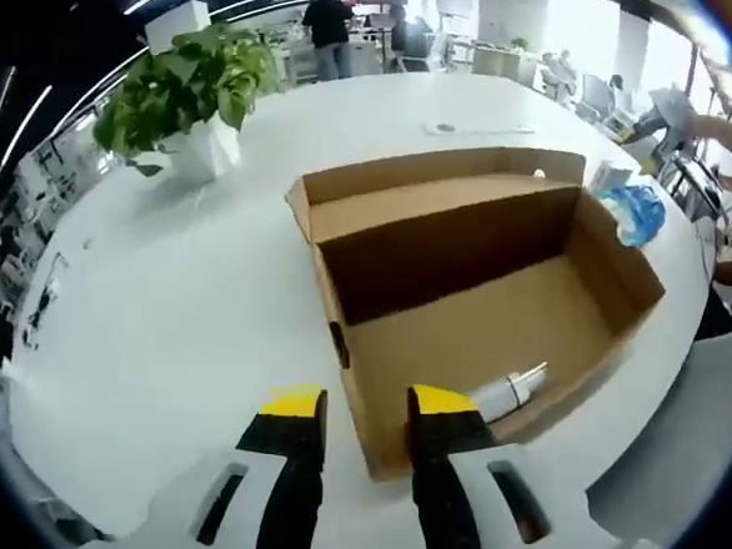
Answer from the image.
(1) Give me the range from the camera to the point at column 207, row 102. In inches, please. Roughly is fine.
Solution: Looks like 12 in.
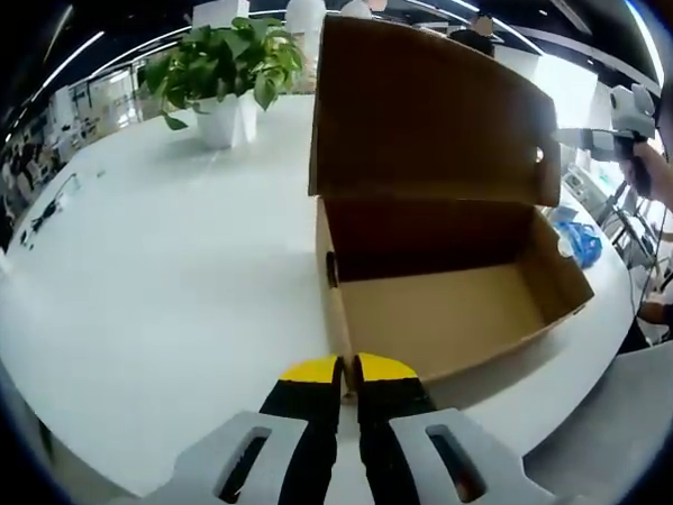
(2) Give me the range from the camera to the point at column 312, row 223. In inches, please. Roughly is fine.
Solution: Looks like 12 in.
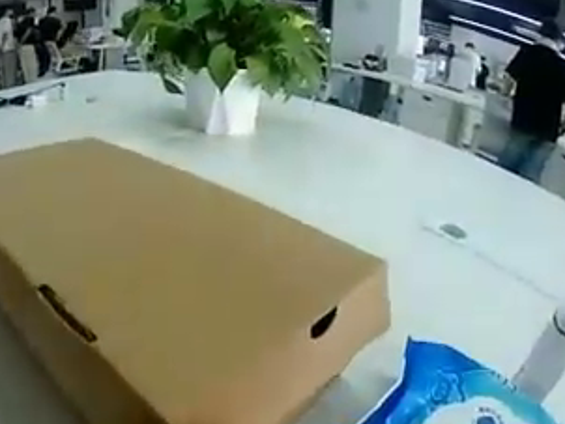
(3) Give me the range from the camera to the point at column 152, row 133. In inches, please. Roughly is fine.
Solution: Looks like 28 in.
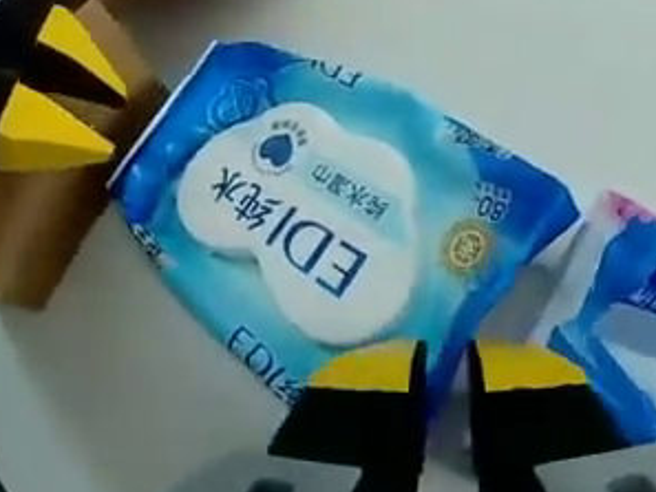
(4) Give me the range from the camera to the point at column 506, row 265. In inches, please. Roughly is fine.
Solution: Looks like 5 in.
